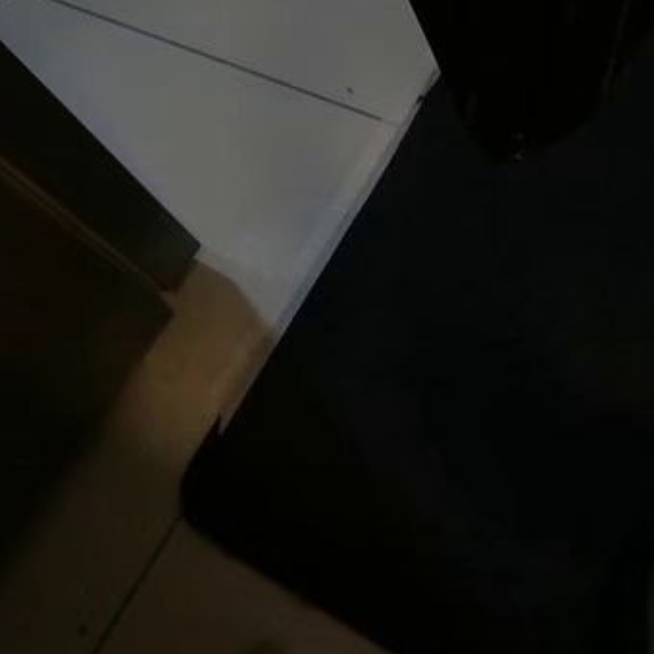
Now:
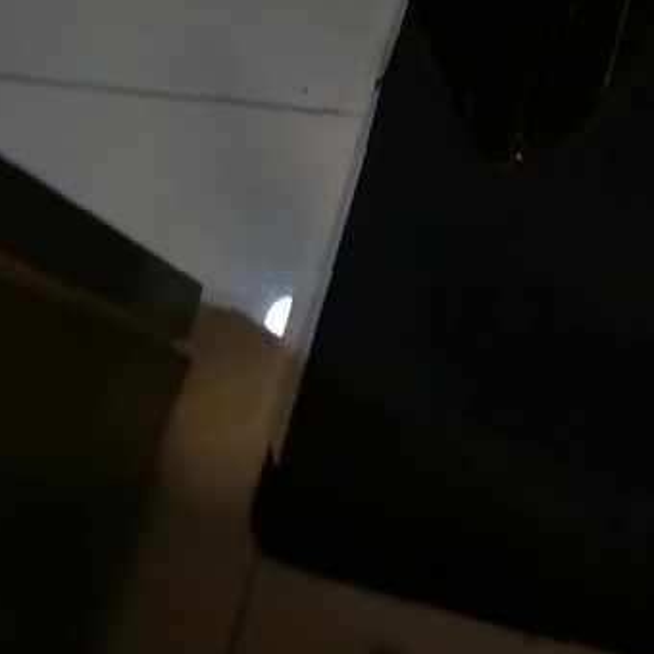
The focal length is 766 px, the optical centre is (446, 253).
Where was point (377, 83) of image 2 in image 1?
[420, 99]
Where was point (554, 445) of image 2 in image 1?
[490, 487]
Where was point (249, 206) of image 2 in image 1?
[268, 184]
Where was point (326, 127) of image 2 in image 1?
[361, 129]
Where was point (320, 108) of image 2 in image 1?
[361, 109]
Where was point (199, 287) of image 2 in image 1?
[195, 245]
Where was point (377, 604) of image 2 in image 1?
[276, 595]
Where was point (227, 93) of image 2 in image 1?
[281, 75]
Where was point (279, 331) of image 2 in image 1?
[262, 308]
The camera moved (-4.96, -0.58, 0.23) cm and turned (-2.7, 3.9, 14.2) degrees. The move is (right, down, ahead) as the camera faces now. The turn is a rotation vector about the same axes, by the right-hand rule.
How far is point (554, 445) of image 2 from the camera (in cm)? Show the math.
Match in image 1: (490, 487)
Lens distortion: small
With the camera's turn undone = (490, 487) rotated by (2.7, -3.9, -14.2) degrees = (489, 436)
Shift in x = 489 - 554 = -65 px
Pixels from centre = 489 - 446 = 43 px
Depth = (focal length * move right - pixels from centre * move ahead) / shift = (766 * (-4.96) - 43 * 0.23) / (-65) = (-3799.36 - 9.89) / (-65) = -3809.25 / (-65) = 58.6 cm
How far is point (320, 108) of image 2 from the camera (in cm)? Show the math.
Match in image 1: (361, 109)
Lens distortion: small
With the camera's turn undone = (361, 109) rotated by (2.7, -3.9, -14.2) degrees = (269, 102)
Shift in x = 269 - 320 = -51 px
Pixels from centre = 269 - 446 = -177 px
Depth = (focal length * move right - pixels from centre * move ahead) / shift = (766 * (-4.96) - (-177) * 0.23) / (-51) = (-3799.36 - (-40.71)) / (-51) = -3758.65 / (-51) = 73.7 cm
